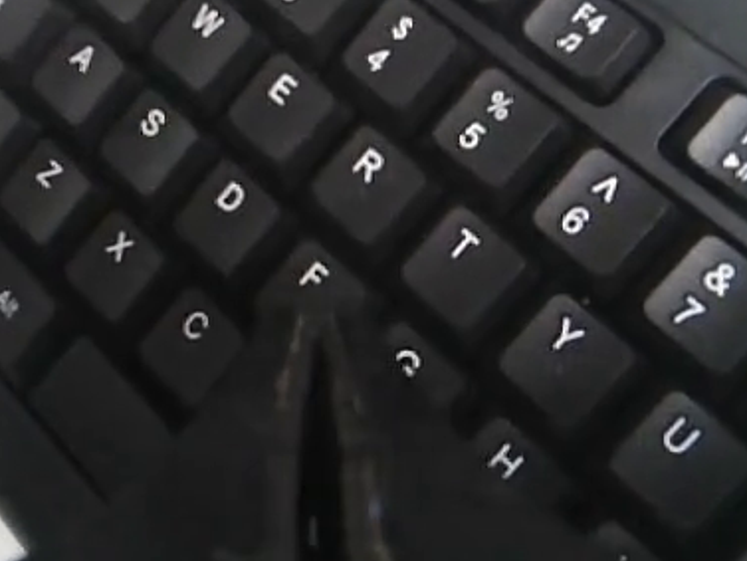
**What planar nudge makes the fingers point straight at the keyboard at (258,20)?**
0.3 in left; 1.5 in up

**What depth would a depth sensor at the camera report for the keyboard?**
6.5 in

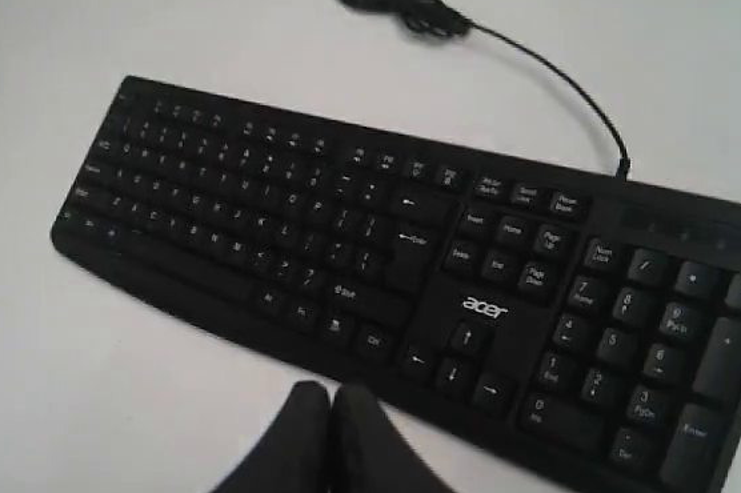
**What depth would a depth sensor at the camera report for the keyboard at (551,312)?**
11.9 in

